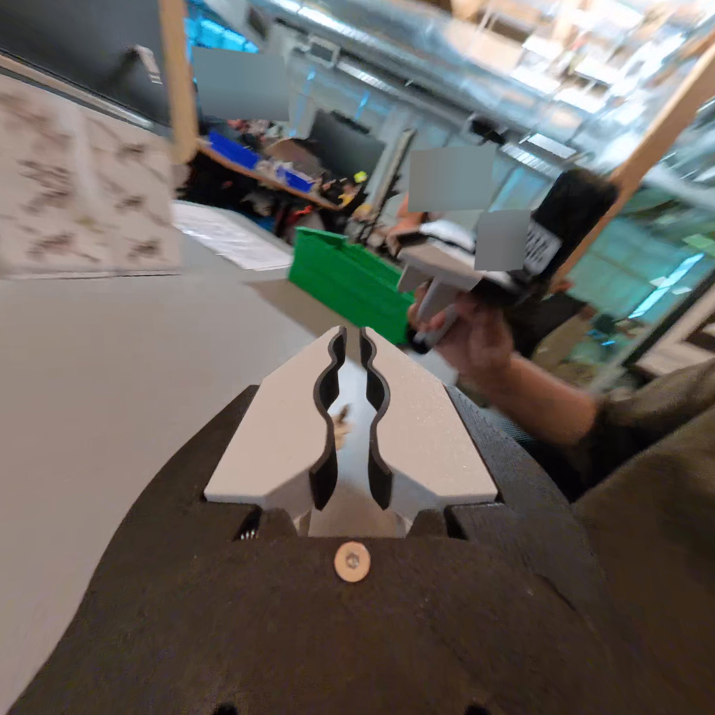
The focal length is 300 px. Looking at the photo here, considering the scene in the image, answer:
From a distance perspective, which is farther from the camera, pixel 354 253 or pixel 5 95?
pixel 354 253

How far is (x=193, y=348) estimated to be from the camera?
0.310 m

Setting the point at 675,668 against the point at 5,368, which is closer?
the point at 675,668

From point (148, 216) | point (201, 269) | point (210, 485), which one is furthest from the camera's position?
point (201, 269)

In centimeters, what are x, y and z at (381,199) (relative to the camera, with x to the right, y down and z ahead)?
(10.8, -70.8, 134.4)

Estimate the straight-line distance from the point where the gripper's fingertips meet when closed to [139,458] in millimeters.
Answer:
171

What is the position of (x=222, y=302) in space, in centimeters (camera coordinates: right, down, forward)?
(-18.8, -7.7, 41.6)

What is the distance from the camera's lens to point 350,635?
0.042 metres

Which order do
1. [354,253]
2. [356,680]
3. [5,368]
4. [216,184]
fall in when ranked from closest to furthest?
[356,680] < [5,368] < [354,253] < [216,184]

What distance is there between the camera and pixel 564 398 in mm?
366

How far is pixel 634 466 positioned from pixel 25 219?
607mm

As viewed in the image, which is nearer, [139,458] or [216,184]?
[139,458]

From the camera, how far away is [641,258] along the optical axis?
188.16 inches

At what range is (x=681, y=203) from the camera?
383.8cm

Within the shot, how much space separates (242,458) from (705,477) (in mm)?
336

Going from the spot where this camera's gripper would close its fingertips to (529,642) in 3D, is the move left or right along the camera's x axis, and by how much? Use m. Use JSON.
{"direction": "right", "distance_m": 0.024}

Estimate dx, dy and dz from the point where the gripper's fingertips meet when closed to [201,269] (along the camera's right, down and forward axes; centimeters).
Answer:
(-24.4, -12.4, 31.7)

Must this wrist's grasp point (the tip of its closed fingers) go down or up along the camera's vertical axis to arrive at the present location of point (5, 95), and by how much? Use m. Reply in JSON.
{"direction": "up", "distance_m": 0.205}

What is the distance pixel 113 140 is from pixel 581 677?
1.626ft

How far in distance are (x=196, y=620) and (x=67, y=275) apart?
398 mm

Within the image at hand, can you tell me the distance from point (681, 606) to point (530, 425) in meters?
0.203

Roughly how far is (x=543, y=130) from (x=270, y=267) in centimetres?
549.4

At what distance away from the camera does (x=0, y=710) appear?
0.107 m

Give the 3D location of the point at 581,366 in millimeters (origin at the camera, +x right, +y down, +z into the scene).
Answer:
(3132, 128, 4201)

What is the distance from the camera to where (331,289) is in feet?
1.888

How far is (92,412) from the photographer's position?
0.682 ft

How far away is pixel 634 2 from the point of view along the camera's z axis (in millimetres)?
1924
